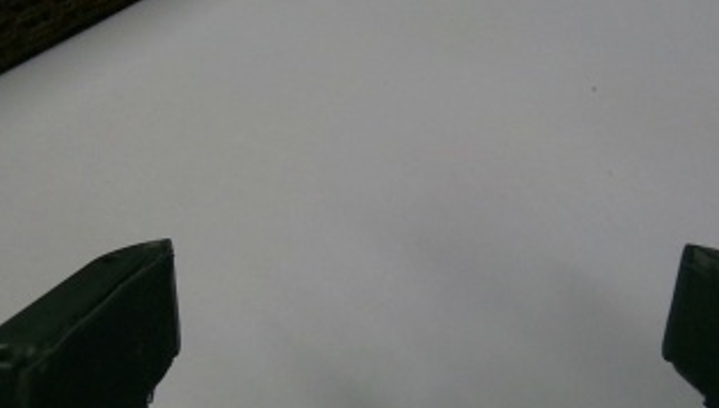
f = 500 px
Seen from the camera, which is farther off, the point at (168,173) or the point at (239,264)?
the point at (168,173)

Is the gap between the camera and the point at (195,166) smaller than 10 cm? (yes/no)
no

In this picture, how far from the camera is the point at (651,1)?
26.3 cm

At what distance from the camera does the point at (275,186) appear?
22.4 cm

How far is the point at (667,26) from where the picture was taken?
24.7 cm

